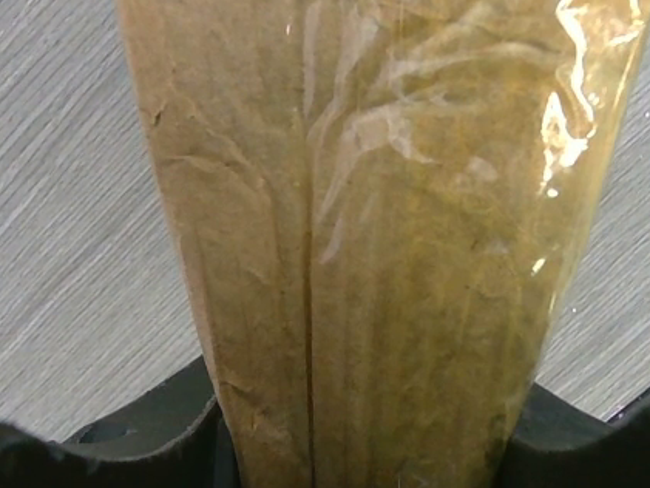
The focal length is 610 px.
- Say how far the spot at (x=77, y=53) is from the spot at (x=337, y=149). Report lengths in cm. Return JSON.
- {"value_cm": 23}
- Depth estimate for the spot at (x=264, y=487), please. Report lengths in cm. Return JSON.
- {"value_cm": 8}
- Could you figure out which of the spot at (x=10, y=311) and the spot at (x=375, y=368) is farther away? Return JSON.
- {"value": "spot at (x=10, y=311)"}
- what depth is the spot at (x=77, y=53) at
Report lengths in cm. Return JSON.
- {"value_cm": 25}
